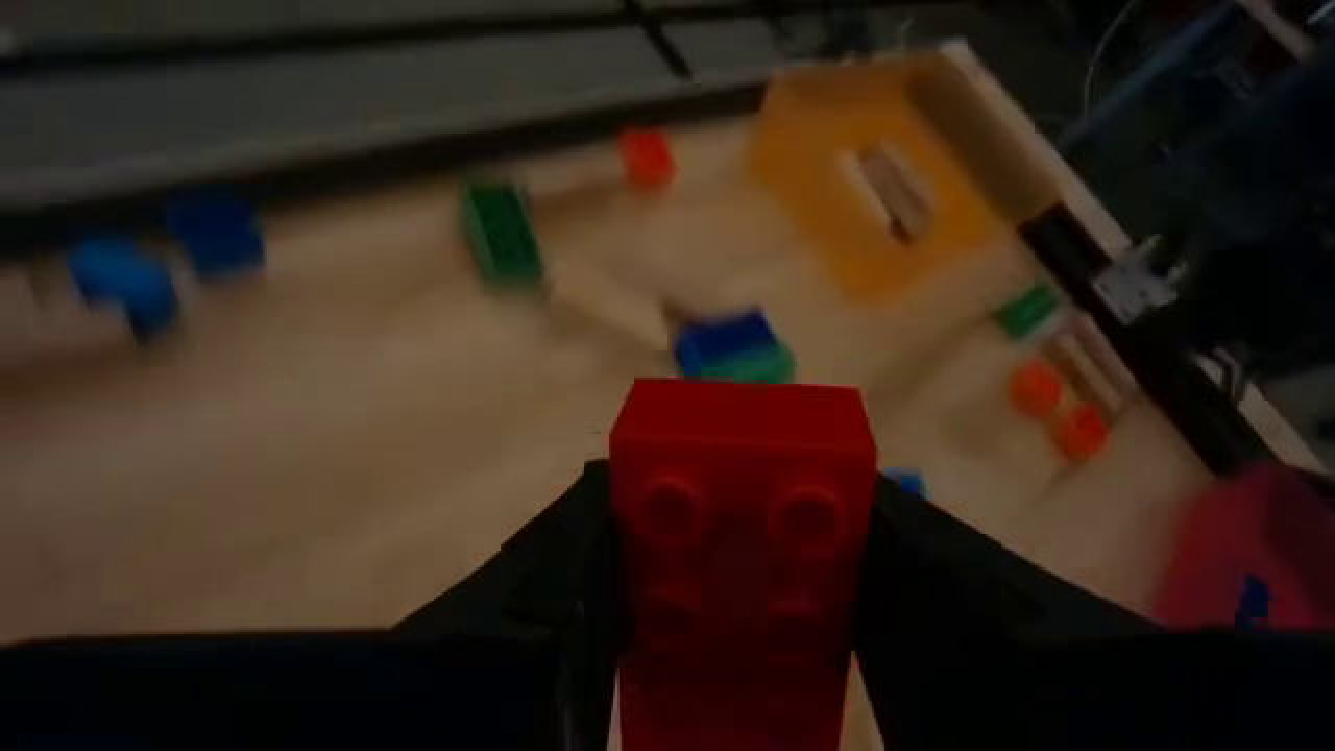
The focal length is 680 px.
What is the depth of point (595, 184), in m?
0.438
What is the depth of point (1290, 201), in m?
2.416
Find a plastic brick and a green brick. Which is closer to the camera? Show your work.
Plastic brick: at (743, 457), depth ≈ 8.0 cm
Green brick: at (497, 228), depth ≈ 39.1 cm
Compare the depths: 8.0 < 39.1
Closer to the camera: plastic brick
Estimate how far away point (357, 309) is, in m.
0.358
